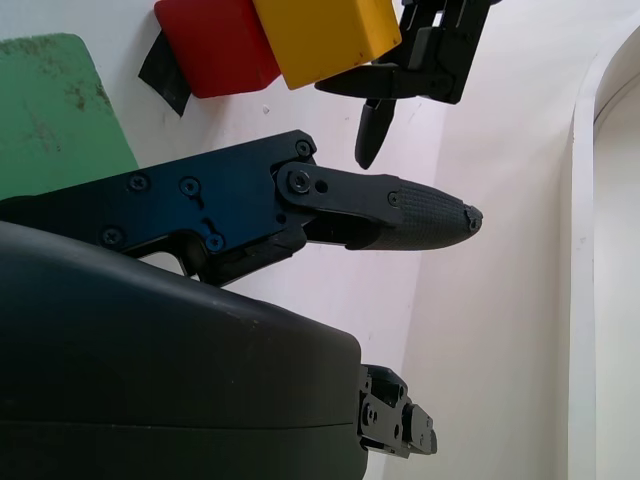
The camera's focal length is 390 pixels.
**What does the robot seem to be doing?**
Handling coloured blocks

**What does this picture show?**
Black robot gripper parts reach over a pale surface with a red block, a yellow block and a flat green piece on it.

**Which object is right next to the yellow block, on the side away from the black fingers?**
The red block

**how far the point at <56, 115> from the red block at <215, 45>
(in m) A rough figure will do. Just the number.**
0.10

